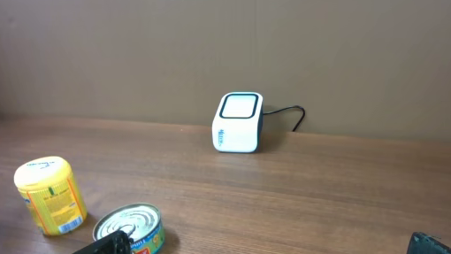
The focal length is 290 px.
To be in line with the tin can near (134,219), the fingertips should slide 6in to the left.
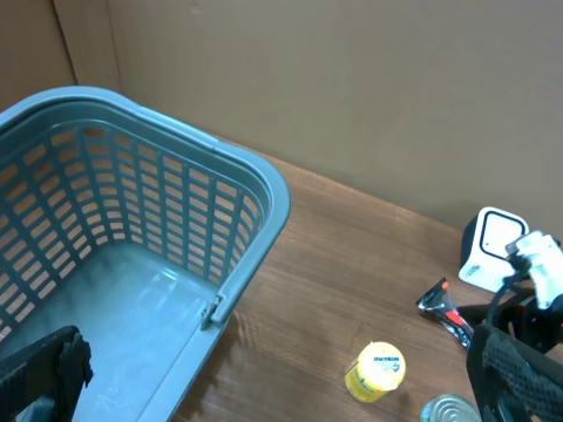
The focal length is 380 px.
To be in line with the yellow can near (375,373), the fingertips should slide 5in to the right.
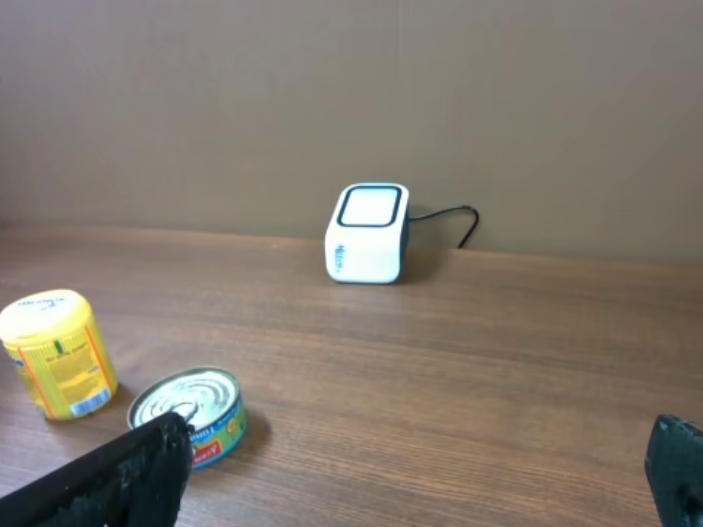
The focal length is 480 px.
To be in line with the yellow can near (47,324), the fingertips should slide 11in to the left.
